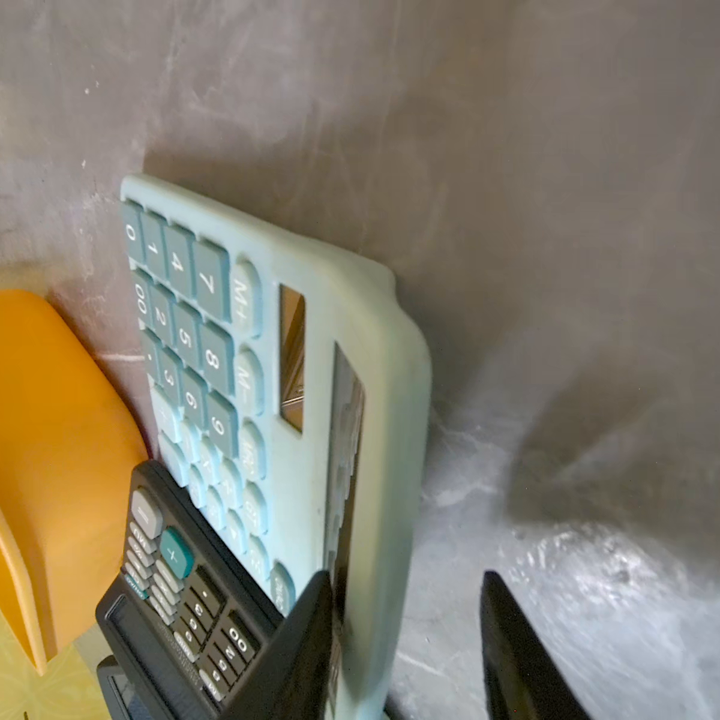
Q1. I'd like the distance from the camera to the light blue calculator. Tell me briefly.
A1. That's 10.2 centimeters.

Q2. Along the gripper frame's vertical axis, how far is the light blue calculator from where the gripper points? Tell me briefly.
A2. Looks like 4.1 centimeters up.

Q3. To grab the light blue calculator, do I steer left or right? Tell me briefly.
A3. The light blue calculator? left.

